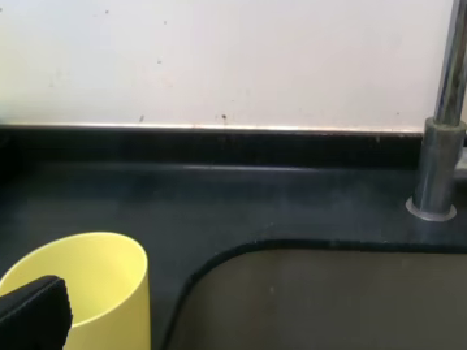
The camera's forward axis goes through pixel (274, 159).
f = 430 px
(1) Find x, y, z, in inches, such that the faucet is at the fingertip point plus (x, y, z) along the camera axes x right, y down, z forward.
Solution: (6.5, -1.3, 11.7)
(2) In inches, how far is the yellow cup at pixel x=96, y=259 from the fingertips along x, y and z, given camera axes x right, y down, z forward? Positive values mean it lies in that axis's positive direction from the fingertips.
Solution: (-4.3, 1.1, 6.4)
